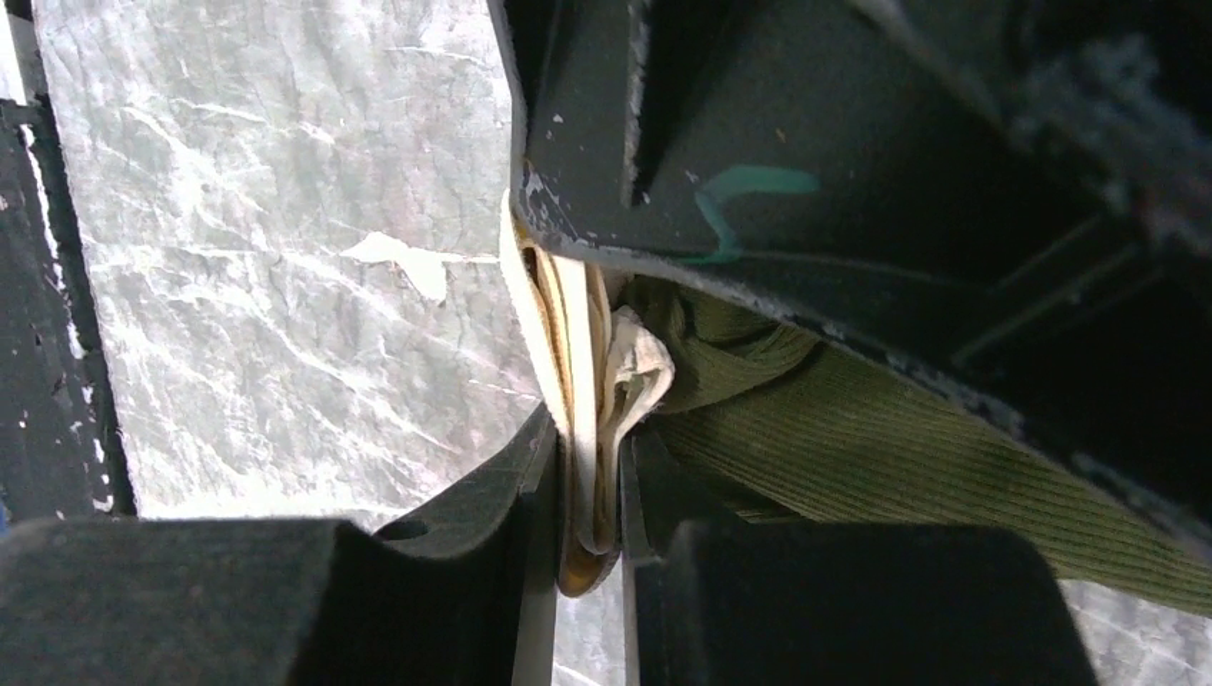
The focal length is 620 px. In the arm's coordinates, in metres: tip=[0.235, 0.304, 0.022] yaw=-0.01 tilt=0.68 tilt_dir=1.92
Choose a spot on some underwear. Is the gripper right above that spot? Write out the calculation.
Underwear: at (858, 443)
Where the gripper would land: (610, 399)
Error right in the picture ≈ 0.059 m
Error up in the picture ≈ 0.004 m
Picture right, in the arm's axes = (cos(yaw), sin(yaw)) = (cos(-0.01), sin(-0.01)) = (1.000, -0.010)
Picture up, in the arm's axes = (-sin(yaw), cos(yaw)) = (0.010, 1.000)
Move = error right × picture right + error up × picture up = 0.059 × (1.000, -0.010) + 0.004 × (0.010, 1.000) = (0.059, 0.003) m
Goal = tip + move = (0.235, 0.304) + (0.059, 0.003) = (0.294, 0.307) m
Length of the move = √(0.059² + 0.003²) = 0.059 m
Lined up (within 0.02 m)? 0.059 ≥ 0.02, so no
